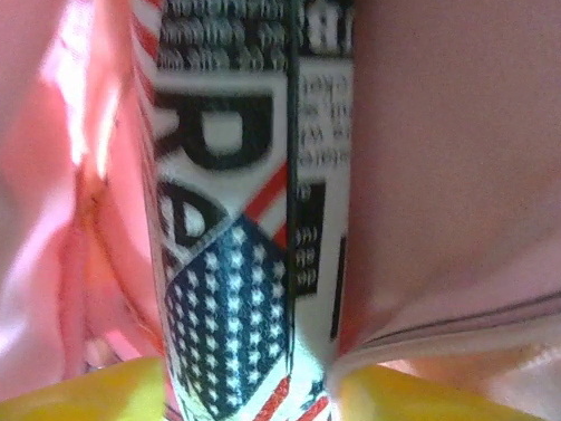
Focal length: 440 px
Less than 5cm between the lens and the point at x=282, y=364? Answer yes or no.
No

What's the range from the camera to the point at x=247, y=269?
About 9.3cm

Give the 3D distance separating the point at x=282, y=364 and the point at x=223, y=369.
About 1.3cm

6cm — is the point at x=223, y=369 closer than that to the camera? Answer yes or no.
No

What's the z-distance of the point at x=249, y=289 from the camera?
About 9.3cm

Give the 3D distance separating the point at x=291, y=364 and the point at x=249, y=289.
About 2.2cm

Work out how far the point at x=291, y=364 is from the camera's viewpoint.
About 10.0cm

